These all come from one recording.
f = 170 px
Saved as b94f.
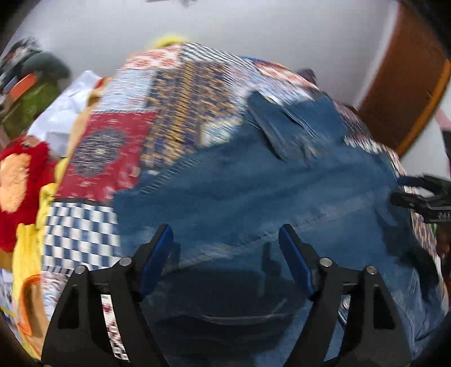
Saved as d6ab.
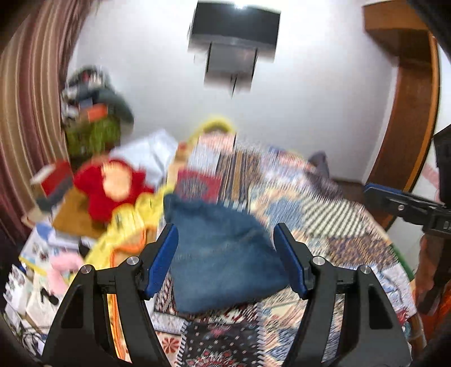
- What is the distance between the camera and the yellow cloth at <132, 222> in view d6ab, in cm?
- 39.3 centimeters
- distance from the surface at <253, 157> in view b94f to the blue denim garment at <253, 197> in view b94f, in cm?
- 5.2 centimeters
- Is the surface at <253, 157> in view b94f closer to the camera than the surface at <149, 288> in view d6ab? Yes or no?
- no
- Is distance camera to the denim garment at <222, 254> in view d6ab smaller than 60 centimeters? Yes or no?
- yes
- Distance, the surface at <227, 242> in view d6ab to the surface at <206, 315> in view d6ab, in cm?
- 17.1 centimeters
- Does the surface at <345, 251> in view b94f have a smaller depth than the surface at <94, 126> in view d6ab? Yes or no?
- yes
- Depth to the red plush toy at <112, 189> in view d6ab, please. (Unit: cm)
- 48.8 centimeters
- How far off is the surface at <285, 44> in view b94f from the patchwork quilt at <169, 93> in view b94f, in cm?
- 130.4 centimeters
